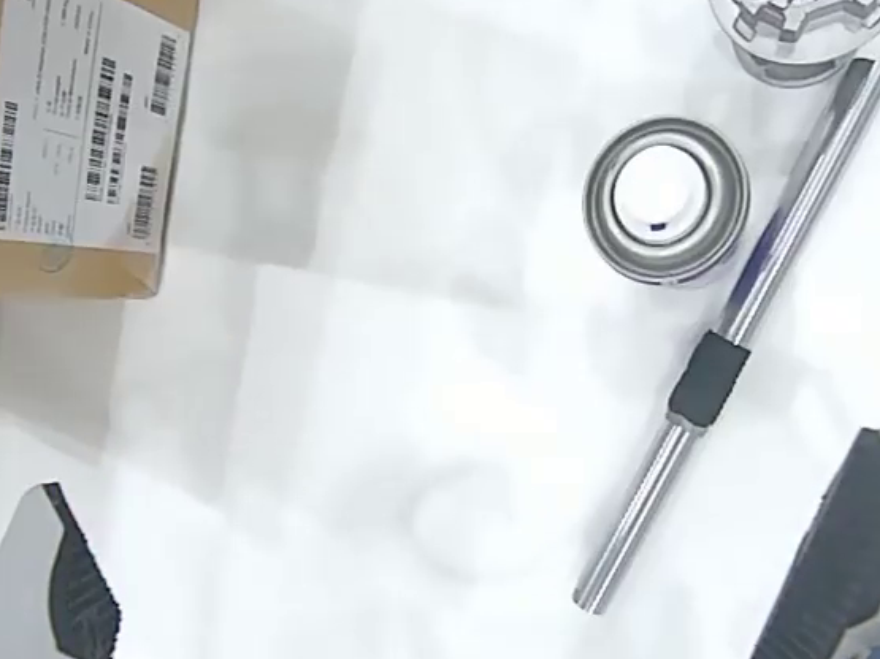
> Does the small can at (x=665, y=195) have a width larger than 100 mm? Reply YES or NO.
NO
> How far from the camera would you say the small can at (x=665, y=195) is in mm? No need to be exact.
194 mm
